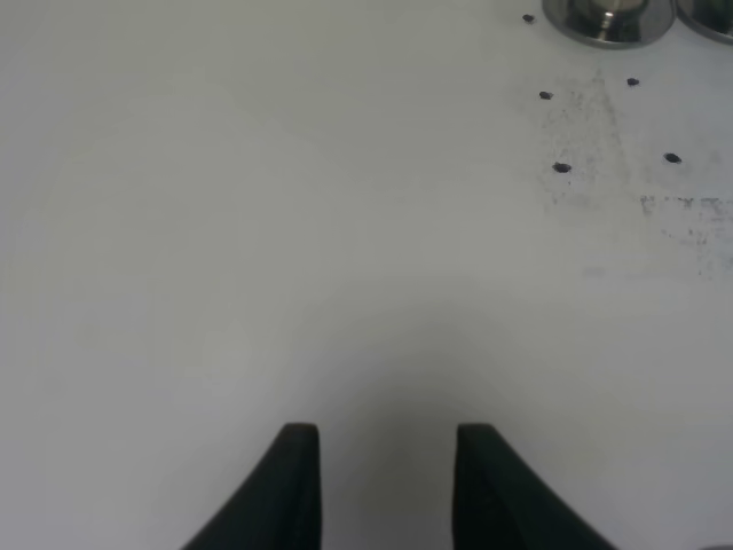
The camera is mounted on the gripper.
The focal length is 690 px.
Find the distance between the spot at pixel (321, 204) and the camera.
0.39m.

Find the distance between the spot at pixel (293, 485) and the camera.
0.10m.

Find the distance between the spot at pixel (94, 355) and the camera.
0.33m.

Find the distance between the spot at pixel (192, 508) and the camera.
0.29m.

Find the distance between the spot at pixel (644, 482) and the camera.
0.31m.

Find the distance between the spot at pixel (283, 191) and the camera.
0.39m.

